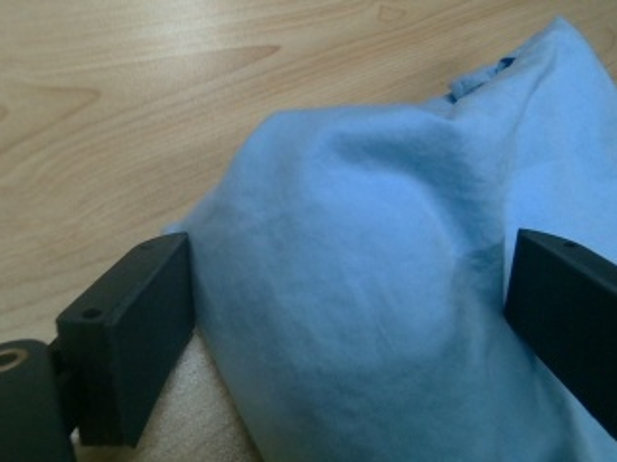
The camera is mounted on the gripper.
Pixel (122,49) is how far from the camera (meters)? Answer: 0.141 m or so.
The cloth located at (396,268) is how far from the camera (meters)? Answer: 0.066 m or so.
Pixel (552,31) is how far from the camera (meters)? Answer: 0.140 m or so.
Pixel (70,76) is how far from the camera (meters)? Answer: 0.129 m or so.
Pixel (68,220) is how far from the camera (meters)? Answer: 0.106 m or so.
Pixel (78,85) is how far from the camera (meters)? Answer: 0.128 m or so.
